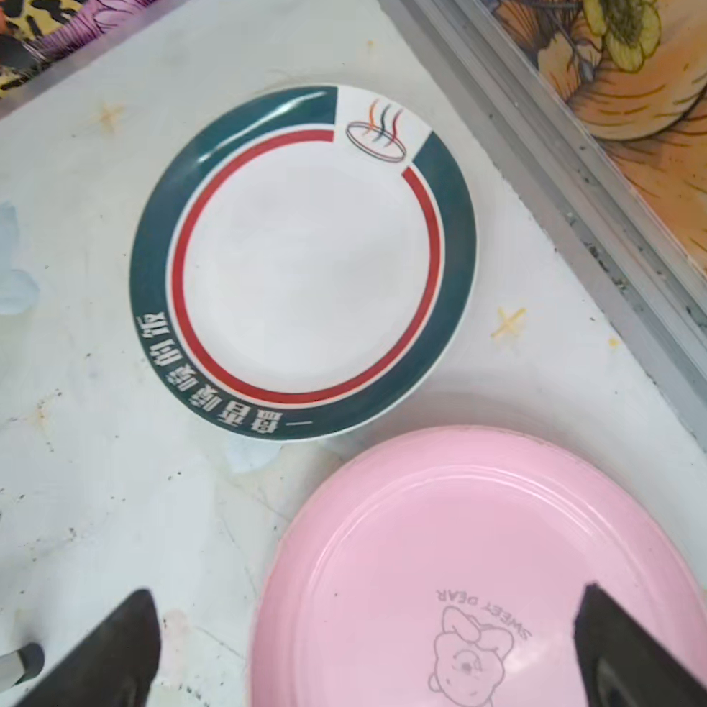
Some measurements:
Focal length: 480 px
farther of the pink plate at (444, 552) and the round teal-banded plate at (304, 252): round teal-banded plate
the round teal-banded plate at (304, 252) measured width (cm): 20.1
